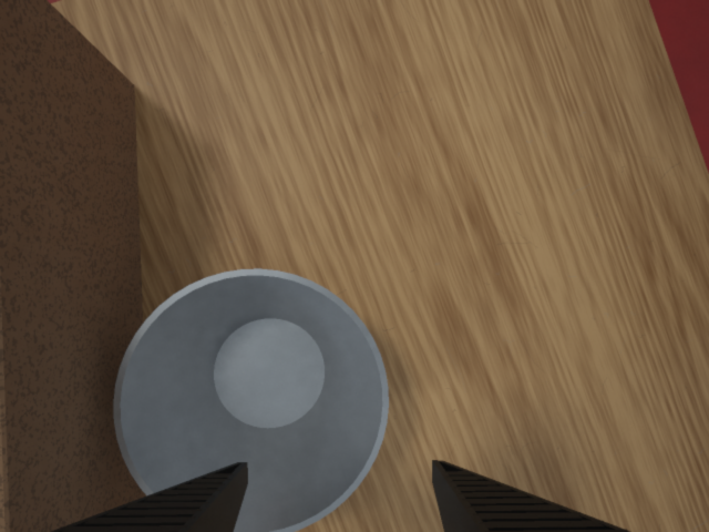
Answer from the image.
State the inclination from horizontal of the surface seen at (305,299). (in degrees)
64°
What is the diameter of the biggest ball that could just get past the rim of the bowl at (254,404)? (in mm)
115 millimetres
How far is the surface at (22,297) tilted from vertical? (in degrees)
0°
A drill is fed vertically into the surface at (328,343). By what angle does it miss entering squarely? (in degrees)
62°
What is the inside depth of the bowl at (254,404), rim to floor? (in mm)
52 millimetres
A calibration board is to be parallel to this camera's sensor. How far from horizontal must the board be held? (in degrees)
5°
